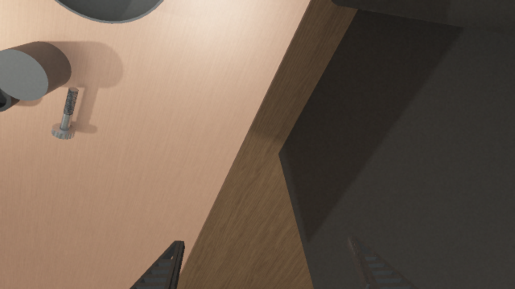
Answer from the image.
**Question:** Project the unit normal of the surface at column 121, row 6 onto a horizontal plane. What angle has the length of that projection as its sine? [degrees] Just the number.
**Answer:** 58

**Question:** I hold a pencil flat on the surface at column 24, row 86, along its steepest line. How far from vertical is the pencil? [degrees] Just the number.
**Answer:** 90

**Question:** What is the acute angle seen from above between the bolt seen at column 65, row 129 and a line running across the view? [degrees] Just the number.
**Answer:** 62

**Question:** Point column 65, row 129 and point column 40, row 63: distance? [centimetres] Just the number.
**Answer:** 7.2

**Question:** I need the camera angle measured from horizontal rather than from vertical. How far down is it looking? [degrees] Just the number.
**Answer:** 61

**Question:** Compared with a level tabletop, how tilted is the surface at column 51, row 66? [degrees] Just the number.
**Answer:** 90

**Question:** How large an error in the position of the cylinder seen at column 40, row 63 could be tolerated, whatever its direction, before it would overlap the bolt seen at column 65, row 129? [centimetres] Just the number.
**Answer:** 0.5

